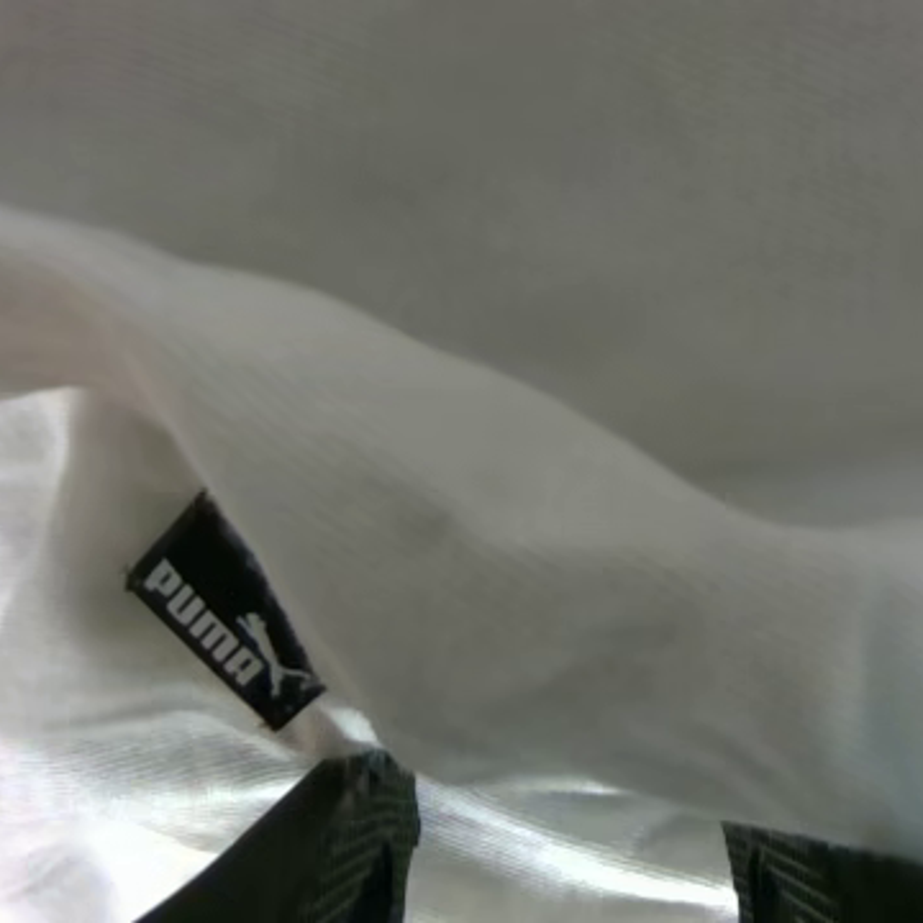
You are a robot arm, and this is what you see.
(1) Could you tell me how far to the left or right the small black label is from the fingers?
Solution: 3.4 cm left
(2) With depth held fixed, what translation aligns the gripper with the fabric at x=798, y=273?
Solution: 2.0 cm right, 5.6 cm up
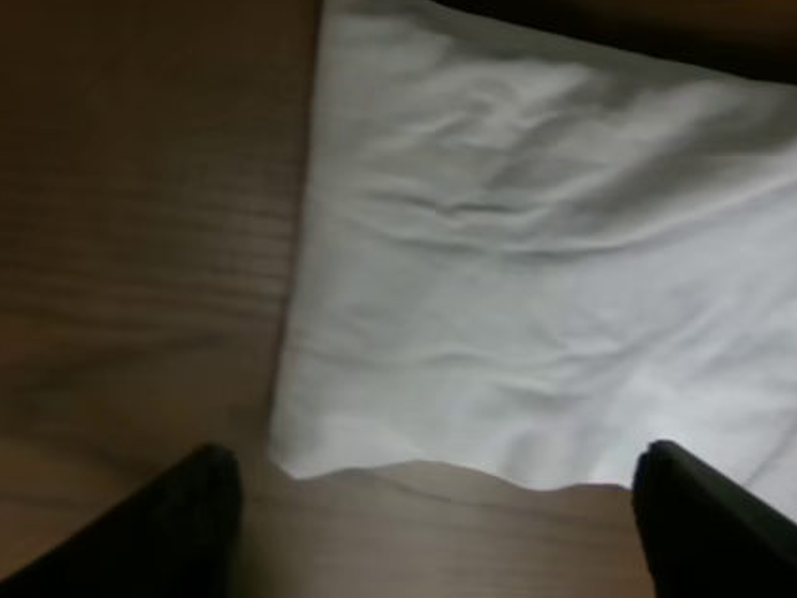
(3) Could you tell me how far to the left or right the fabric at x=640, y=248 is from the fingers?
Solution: 5.5 cm right
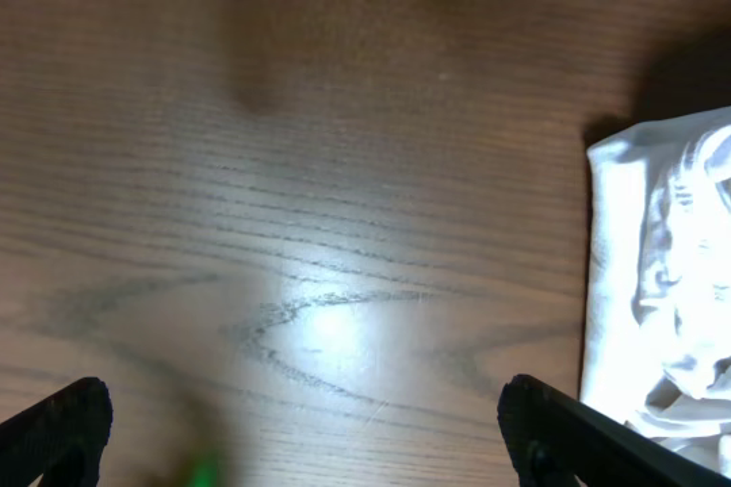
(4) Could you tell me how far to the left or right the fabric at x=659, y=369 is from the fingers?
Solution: 18.2 cm right
